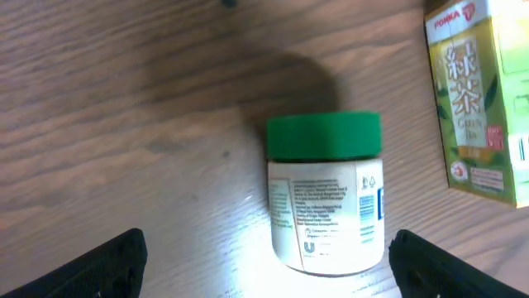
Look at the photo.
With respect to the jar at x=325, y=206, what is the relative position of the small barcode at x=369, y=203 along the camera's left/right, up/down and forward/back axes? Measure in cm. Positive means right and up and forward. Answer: 2.3, 0.1, 0.2
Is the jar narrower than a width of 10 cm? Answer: Yes.
